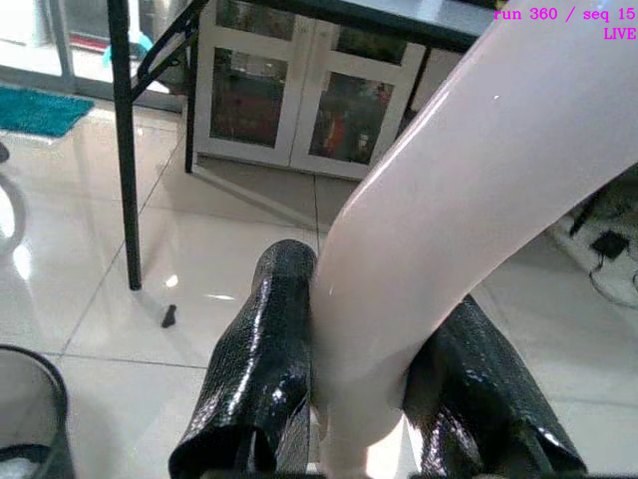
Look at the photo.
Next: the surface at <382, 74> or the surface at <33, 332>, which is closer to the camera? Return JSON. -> {"answer": "surface at <33, 332>"}
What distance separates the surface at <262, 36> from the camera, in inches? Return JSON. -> {"answer_in": 44.4}
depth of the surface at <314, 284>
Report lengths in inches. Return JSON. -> {"answer_in": 2.7}
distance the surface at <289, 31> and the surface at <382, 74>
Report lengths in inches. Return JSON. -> {"answer_in": 11.5}
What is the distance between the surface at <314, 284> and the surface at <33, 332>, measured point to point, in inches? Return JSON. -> {"answer_in": 36.9}
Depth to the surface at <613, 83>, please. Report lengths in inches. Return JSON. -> {"answer_in": 2.6}
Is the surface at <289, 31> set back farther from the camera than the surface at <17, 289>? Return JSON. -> {"answer": true}
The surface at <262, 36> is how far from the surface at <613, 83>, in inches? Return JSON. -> {"answer_in": 47.4}
